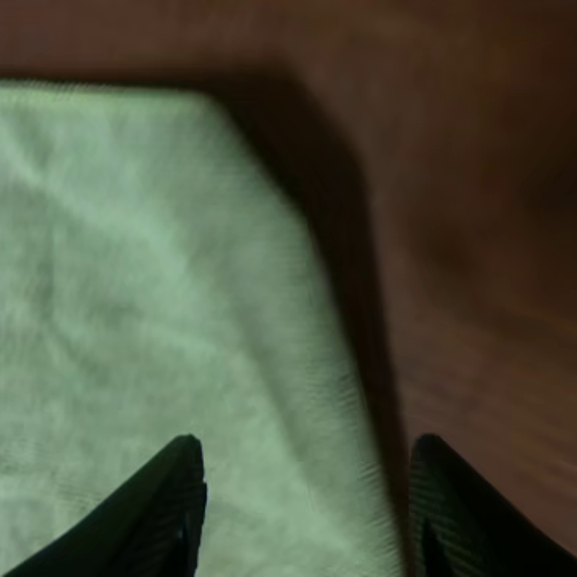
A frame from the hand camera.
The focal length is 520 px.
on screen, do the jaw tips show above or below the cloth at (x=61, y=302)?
In the picture, the jaw tips are below the cloth at (x=61, y=302).

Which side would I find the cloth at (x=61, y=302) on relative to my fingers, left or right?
Left, that's it.

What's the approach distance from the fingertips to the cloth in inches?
3.5 inches more.

